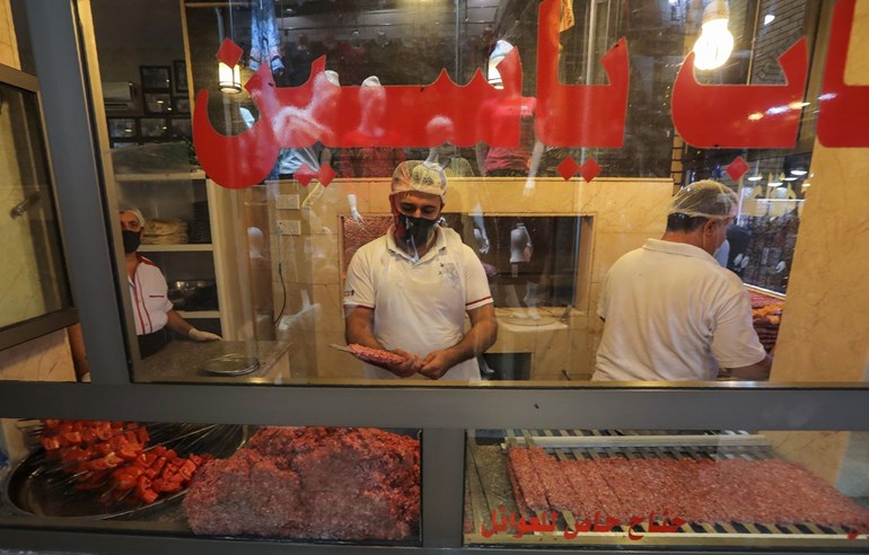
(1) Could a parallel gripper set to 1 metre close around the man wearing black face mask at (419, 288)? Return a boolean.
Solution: true
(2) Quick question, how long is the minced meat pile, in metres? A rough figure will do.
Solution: Somewhere around 0.6 metres.
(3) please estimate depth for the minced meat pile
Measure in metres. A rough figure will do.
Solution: Its depth is about 1.1 metres.
